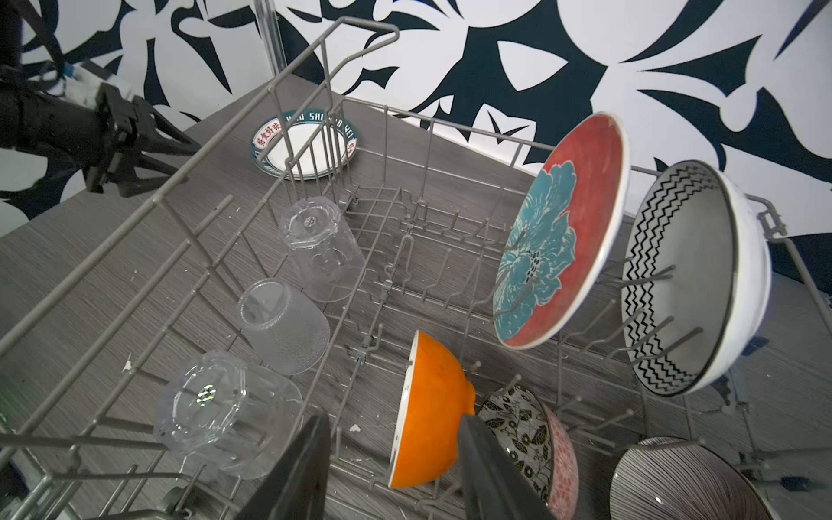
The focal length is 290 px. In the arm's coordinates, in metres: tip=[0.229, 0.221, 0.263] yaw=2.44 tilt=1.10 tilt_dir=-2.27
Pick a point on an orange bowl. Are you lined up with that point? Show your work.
Orange bowl: pixel (432, 414)
Going straight down, the gripper lands at: (401, 463)
Offset right in the picture ≈ 0.021 m
Offset up in the picture ≈ 0.026 m
Picture right, in the arm's axes = (cos(yaw), sin(yaw)) = (cos(2.44), sin(2.44)) = (-0.764, 0.645)
Picture up, in the arm's axes = (-sin(yaw), cos(yaw)) = (-0.645, -0.764)
Move = offset right · picture right + offset up · picture up = 0.021 · (-0.764, 0.645) + 0.026 · (-0.645, -0.764) = (-0.033, -0.006) m
Goal = tip + move = (0.229, 0.221) + (-0.033, -0.006) = (0.196, 0.215) m
Distance to move = √((-0.033)² + (-0.006)²) = 0.034 m
Lined up (within 0.02 m)? 0.034 ≥ 0.02, so no
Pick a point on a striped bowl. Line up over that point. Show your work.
Striped bowl: pixel (684, 481)
Going straight down, the gripper lands at: (401, 463)
Offset right in the picture ≈ 0.239 m
Offset up in the picture ≈ -0.005 m
Picture right, in the arm's axes = (cos(yaw), sin(yaw)) = (cos(2.44), sin(2.44)) = (-0.764, 0.645)
Picture up, in the arm's axes = (-sin(yaw), cos(yaw)) = (-0.645, -0.764)
Move = offset right · picture right + offset up · picture up = 0.239 · (-0.764, 0.645) + (-0.005) · (-0.645, -0.764) = (-0.179, 0.158) m
Goal = tip + move = (0.229, 0.221) + (-0.179, 0.158) = (0.050, 0.379) m
Distance to move = √((-0.179)² + 0.158²) = 0.239 m
Lined up before moving (within 0.02 m)? 0.239 ≥ 0.02, so no
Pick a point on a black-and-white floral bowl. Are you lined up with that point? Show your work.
Black-and-white floral bowl: pixel (527, 427)
Going straight down, the gripper lands at: (401, 463)
Offset right in the picture ≈ 0.104 m
Offset up in the picture ≈ 0.026 m
Picture right, in the arm's axes = (cos(yaw), sin(yaw)) = (cos(2.44), sin(2.44)) = (-0.764, 0.645)
Picture up, in the arm's axes = (-sin(yaw), cos(yaw)) = (-0.645, -0.764)
Move = offset right · picture right + offset up · picture up = 0.104 · (-0.764, 0.645) + 0.026 · (-0.645, -0.764) = (-0.096, 0.047) m
Goal = tip + move = (0.229, 0.221) + (-0.096, 0.047) = (0.133, 0.268) m
Distance to move = √((-0.096)² + 0.047²) = 0.107 m
Lined up (within 0.02 m)? 0.107 ≥ 0.02, so no
